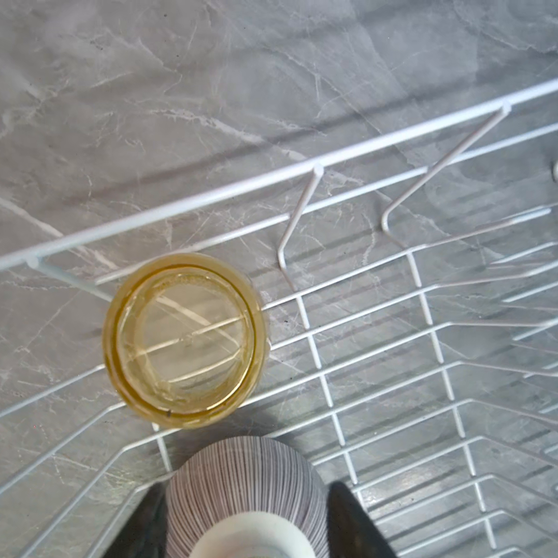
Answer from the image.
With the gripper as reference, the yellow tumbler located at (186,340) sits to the left.
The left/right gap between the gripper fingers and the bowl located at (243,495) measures 0.1 cm left.
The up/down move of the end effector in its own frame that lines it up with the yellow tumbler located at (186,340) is 4.2 cm down.
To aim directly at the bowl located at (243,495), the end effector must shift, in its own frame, down.
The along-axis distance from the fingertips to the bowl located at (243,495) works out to 6.2 cm.
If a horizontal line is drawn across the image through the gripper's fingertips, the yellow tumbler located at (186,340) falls above it.
